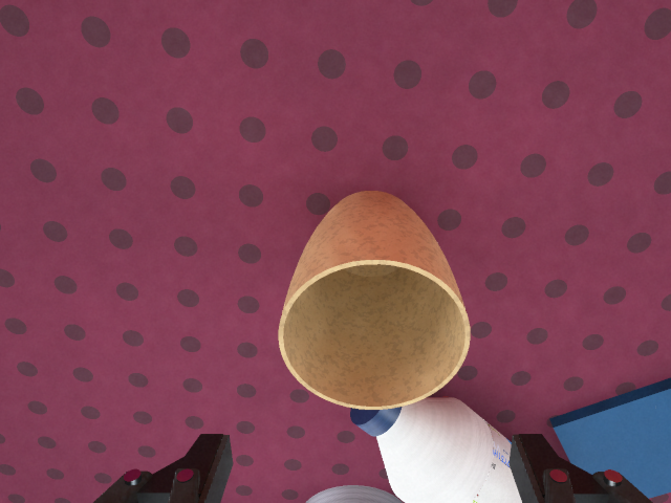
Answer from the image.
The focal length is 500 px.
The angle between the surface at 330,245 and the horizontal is 88°.
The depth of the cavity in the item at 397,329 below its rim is 8.7cm.
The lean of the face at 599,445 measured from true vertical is 90°.
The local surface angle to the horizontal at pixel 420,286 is 79°.
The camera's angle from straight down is 30°.
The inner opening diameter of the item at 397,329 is 7.1cm.
